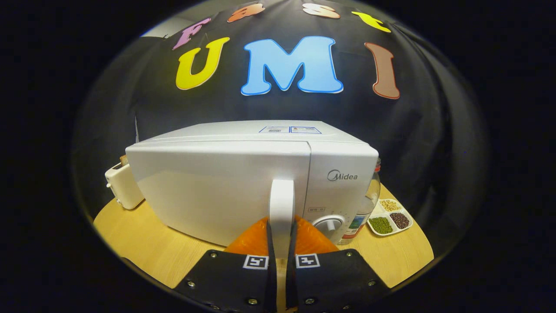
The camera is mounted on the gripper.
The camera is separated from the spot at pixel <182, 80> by 44.5 cm.
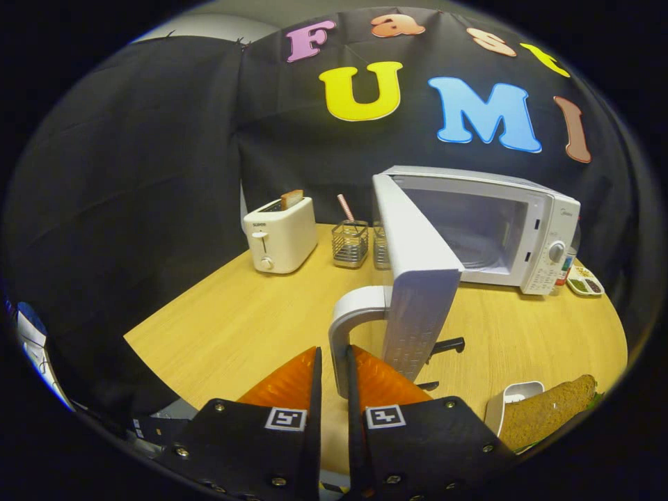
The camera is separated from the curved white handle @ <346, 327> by 12.6 cm.
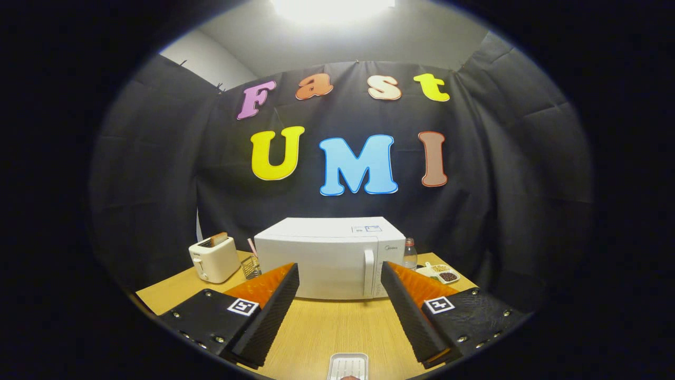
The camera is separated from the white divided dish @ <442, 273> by 50.1 cm.
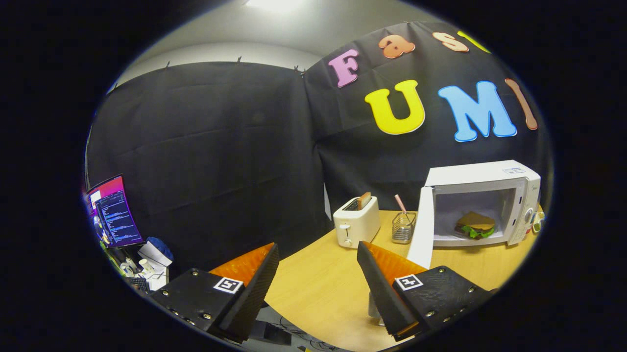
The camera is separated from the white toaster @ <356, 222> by 51.1 cm.
